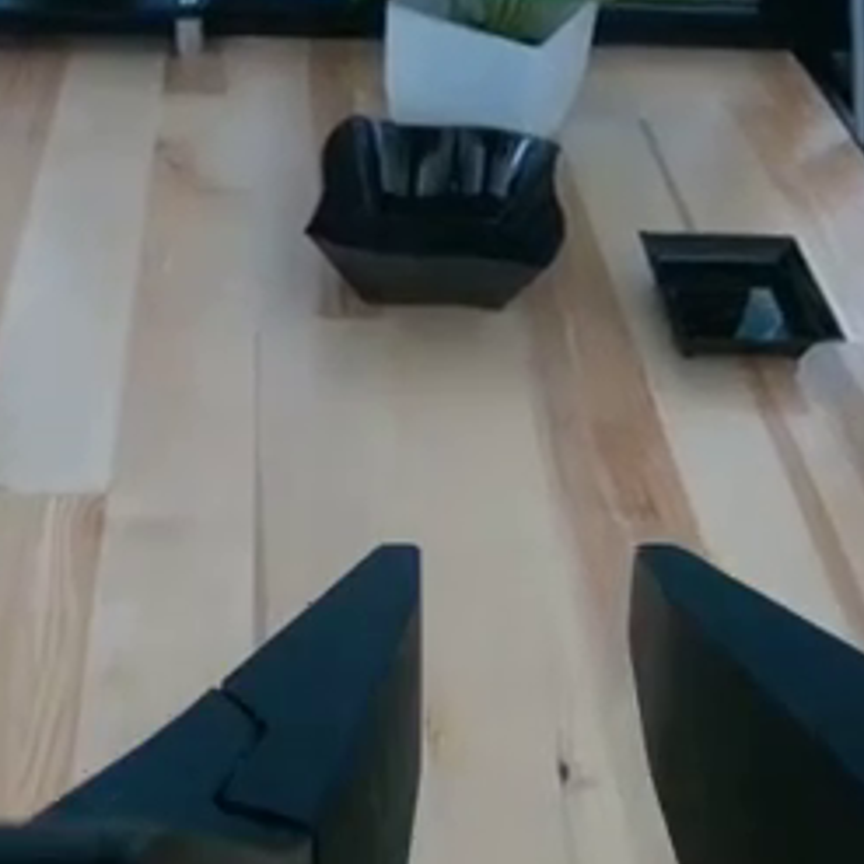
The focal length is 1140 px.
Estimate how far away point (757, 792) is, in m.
0.076
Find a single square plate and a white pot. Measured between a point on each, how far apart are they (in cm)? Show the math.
Single square plate: pixel (739, 292), depth ≈ 42.6 cm
White pot: pixel (487, 71), depth ≈ 44.2 cm
Offset in the image plane ≈ 12.8 cm
Depth offset = 44.2 - 42.6 = 1.6 cm
Total distance = sqrt(offset in the image plane^2 + depth offset^2) = sqrt(12.8^2 + 1.6^2) = 12.9 cm
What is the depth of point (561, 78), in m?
0.462
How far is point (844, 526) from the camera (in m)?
0.352
